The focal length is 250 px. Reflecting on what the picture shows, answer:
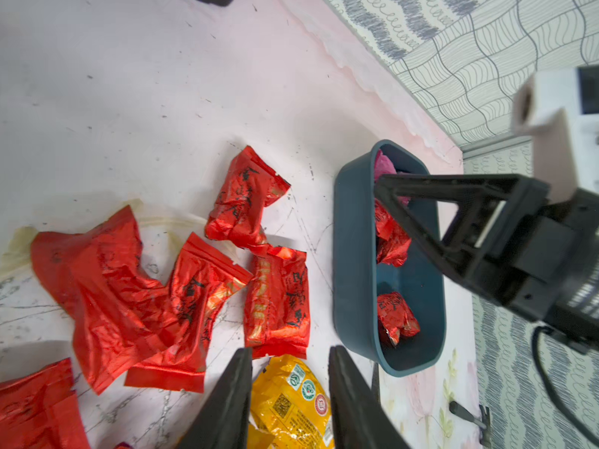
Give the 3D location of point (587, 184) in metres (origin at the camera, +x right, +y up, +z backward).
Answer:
(0.162, 0.021, -0.148)

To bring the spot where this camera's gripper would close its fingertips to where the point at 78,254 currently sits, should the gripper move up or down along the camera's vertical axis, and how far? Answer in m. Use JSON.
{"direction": "up", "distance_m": 0.033}

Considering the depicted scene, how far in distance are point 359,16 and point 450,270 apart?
1.434 ft

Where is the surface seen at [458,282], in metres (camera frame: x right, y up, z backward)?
(0.101, -0.034, -0.166)

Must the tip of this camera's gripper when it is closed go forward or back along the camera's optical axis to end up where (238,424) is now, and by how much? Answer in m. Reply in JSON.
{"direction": "back", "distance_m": 0.021}

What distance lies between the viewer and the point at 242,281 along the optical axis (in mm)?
195

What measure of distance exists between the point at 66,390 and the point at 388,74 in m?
0.564

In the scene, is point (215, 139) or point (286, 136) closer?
point (215, 139)

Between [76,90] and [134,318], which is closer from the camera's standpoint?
[134,318]

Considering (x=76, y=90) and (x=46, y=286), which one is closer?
(x=46, y=286)

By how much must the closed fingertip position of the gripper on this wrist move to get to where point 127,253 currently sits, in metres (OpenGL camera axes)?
(-0.102, 0.032, -0.055)

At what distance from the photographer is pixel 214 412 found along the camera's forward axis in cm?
6.5

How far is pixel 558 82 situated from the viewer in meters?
0.161

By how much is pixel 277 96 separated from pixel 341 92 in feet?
0.415

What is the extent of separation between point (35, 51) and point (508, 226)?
310mm

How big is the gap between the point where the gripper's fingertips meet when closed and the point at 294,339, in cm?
12.4

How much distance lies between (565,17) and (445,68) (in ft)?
0.530

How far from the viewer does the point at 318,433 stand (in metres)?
0.218

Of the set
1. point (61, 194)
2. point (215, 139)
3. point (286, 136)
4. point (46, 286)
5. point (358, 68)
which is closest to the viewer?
point (46, 286)

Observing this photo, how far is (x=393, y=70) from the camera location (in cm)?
51.3

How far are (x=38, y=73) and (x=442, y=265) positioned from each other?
0.946 feet

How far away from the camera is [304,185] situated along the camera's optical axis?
11.71 inches

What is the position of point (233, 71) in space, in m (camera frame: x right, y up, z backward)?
(-0.068, 0.147, -0.251)

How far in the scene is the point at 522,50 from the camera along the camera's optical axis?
1.491ft

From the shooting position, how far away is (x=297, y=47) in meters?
0.318

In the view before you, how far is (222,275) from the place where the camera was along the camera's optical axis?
0.188 m

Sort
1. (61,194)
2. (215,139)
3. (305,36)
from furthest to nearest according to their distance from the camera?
(305,36)
(215,139)
(61,194)
